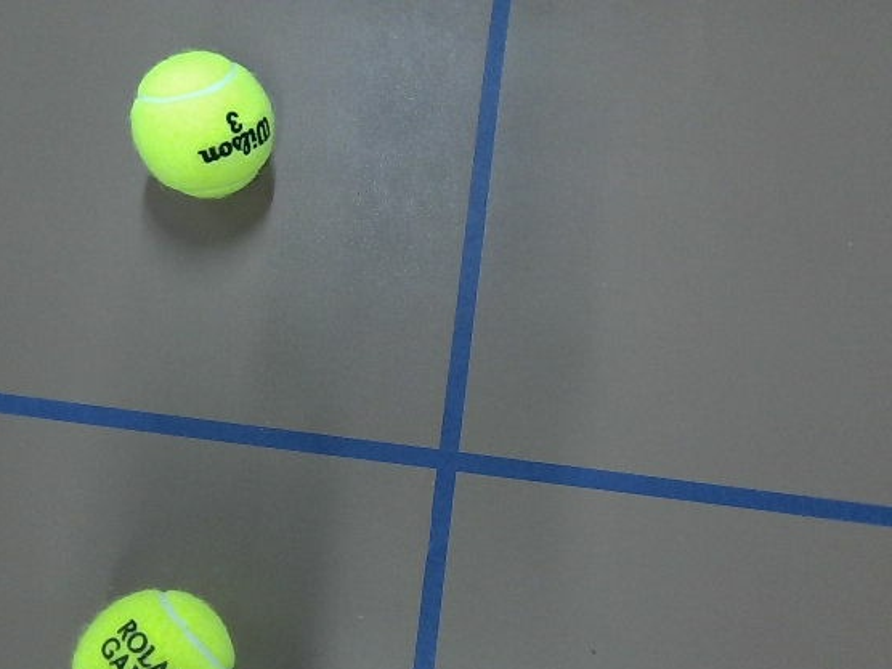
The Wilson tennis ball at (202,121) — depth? 13.4 in
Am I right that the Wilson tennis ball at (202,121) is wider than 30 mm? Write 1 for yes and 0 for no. 1
